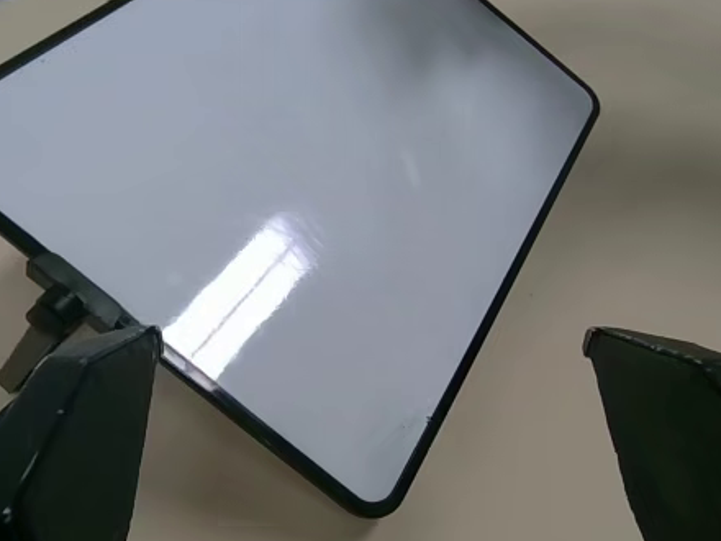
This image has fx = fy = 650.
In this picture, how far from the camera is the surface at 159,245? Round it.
About 8 in from the camera.
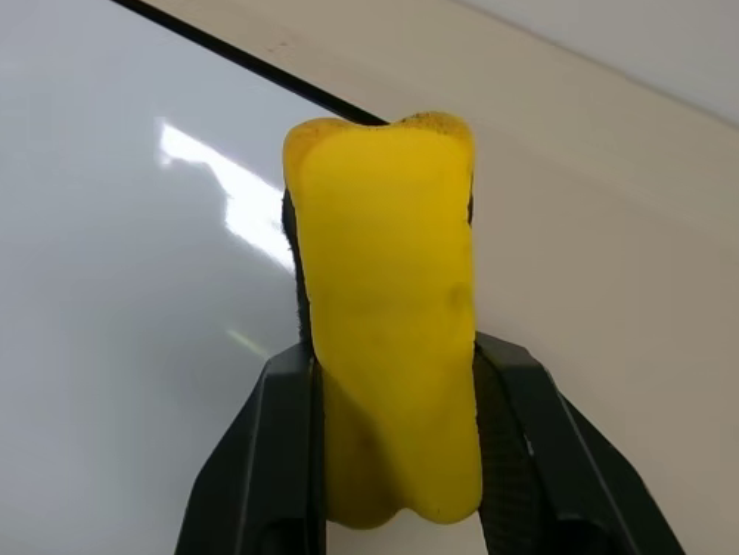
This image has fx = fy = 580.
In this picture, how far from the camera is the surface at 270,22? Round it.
About 9 in from the camera.
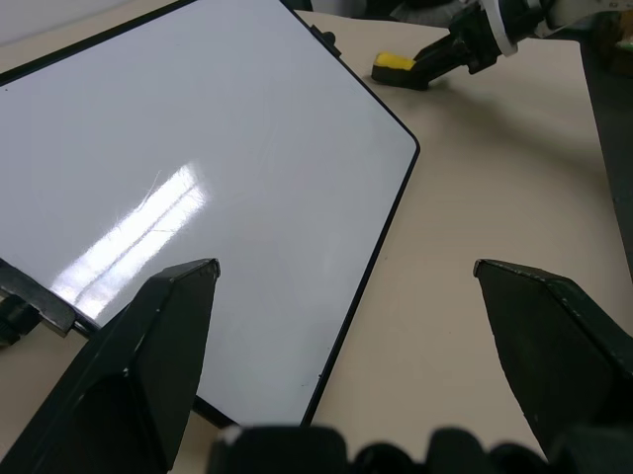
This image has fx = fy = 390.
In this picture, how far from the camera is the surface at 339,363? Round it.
About 8 in from the camera.
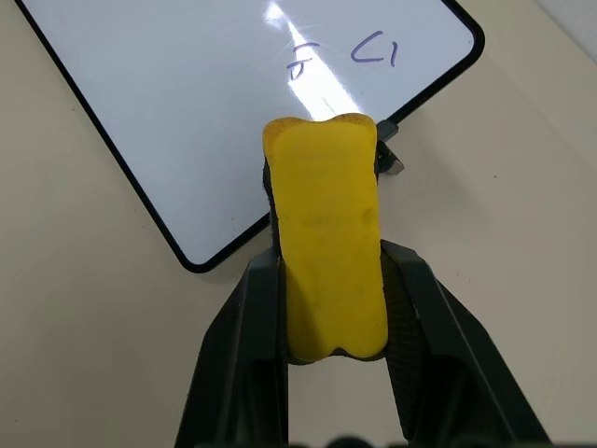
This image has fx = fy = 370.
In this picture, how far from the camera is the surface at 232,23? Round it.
About 8 in from the camera.
